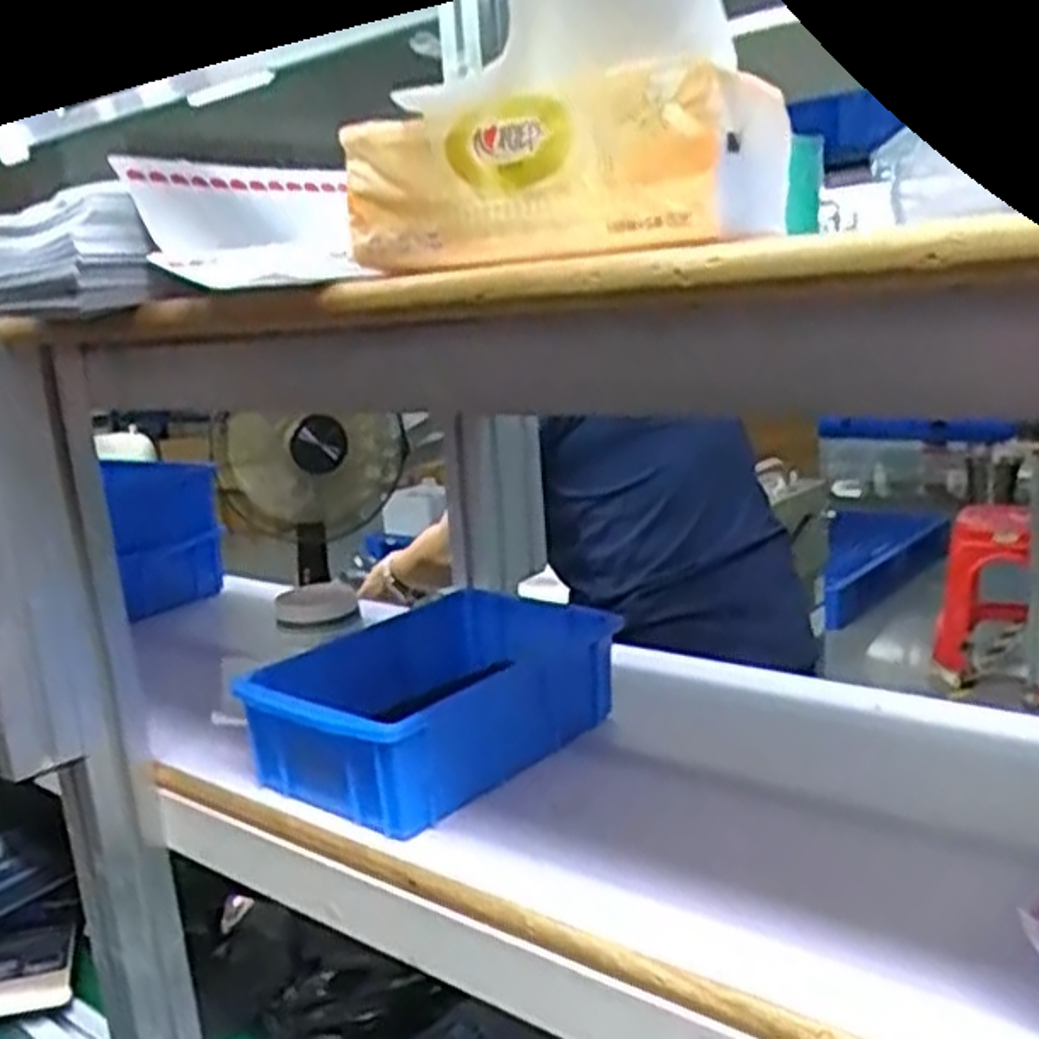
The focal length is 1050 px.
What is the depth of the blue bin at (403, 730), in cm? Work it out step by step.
Opposite edges: (255, 770), (620, 622)
True size ~ 22.4 cm
Apparent size = sqrt((620 - 255)**2 + (770 - 622)**2) = 394 px
Depth = focal length * true size / apparent size = 1050 * 22.4 / 394 = 59.7 cm
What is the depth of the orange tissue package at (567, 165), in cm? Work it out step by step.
Opposite edges: (345, 188), (791, 140)
True size ~ 15.2 cm
Apparent size = sqrt((791 - 345)**2 + (188 - 140)**2) = 449 px
Depth = focal length * true size / apparent size = 1050 * 15.2 / 449 = 35.5 cm
